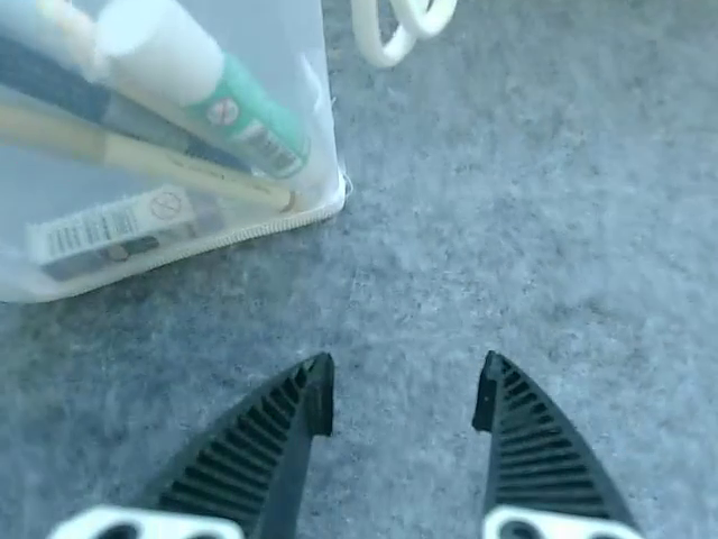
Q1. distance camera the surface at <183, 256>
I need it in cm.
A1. About 18.8 centimetres

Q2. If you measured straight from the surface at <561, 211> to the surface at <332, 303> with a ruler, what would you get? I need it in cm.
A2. About 10.0 centimetres

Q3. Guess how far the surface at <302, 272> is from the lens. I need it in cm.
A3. About 18.8 centimetres

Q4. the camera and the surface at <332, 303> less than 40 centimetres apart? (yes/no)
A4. Yes

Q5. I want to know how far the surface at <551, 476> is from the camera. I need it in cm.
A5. About 8.3 centimetres

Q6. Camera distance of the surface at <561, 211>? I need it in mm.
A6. About 205 millimetres

